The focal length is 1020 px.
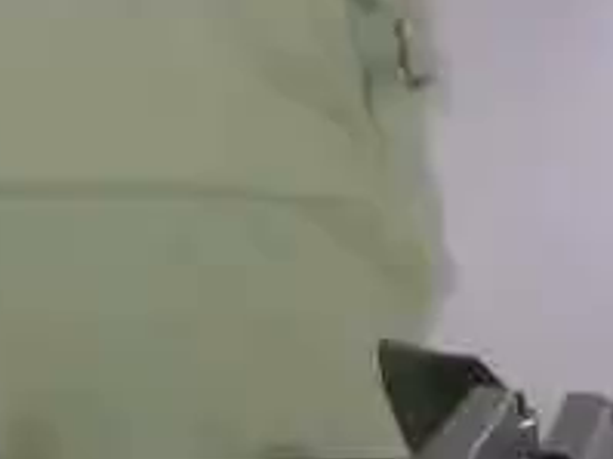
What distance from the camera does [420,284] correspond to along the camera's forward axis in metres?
0.307

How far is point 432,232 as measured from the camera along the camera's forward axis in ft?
1.084

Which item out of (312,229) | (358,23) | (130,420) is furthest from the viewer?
(358,23)

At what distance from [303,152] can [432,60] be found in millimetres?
103

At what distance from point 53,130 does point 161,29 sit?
0.295ft

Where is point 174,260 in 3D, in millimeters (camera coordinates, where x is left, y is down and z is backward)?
(38, 9, -290)

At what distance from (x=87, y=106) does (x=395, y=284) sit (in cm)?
12.2

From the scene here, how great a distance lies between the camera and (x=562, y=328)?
0.307 m

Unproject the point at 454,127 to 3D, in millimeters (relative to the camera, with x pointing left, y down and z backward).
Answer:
(-53, -38, -385)

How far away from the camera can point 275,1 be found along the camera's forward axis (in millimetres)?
438

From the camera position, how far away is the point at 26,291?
0.884 feet

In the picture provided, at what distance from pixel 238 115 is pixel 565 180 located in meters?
0.116

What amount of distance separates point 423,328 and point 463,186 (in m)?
0.079

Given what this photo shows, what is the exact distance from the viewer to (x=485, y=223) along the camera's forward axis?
1.116 feet

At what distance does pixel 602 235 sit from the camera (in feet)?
1.146

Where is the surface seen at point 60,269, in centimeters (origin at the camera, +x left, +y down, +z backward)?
(6.9, 1.1, -27.9)

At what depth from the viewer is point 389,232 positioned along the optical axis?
32.5 cm

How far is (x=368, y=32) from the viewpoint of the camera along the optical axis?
0.430 meters

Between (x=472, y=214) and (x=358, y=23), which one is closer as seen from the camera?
(x=472, y=214)

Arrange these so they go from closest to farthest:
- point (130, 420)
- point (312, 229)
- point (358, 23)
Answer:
point (130, 420), point (312, 229), point (358, 23)
